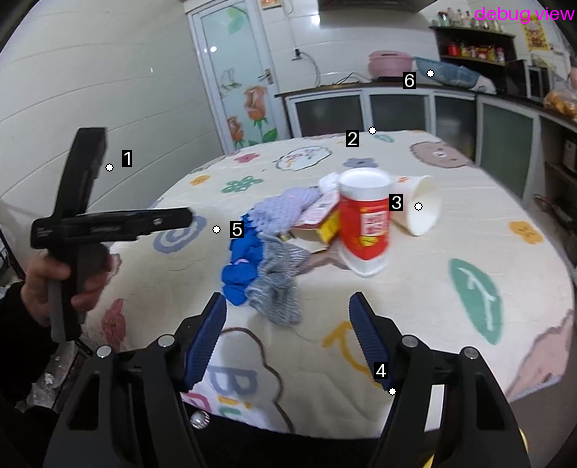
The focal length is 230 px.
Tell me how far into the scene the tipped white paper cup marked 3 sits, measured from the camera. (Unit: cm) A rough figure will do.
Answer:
25
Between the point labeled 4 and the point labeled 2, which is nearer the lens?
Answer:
point labeled 4
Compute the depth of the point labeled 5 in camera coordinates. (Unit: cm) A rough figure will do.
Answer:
36
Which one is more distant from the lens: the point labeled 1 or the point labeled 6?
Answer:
point labeled 6
